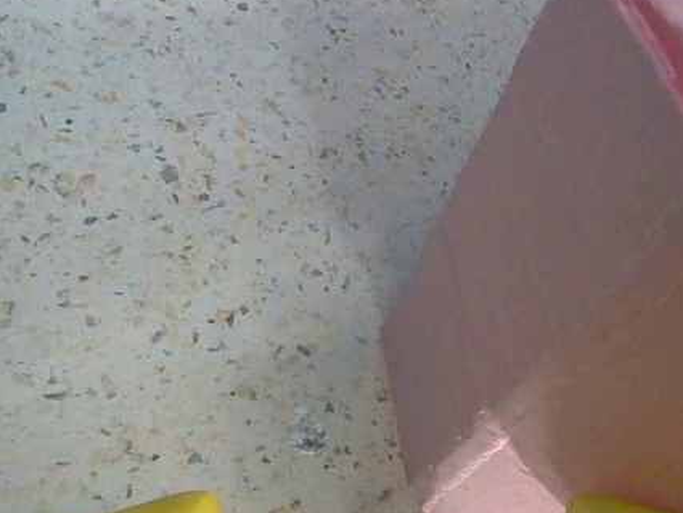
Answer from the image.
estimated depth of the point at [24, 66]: 156 mm.
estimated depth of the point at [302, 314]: 155 mm.
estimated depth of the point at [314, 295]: 158 mm.
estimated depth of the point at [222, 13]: 186 mm.
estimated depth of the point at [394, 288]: 167 mm.
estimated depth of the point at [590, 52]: 80 mm.
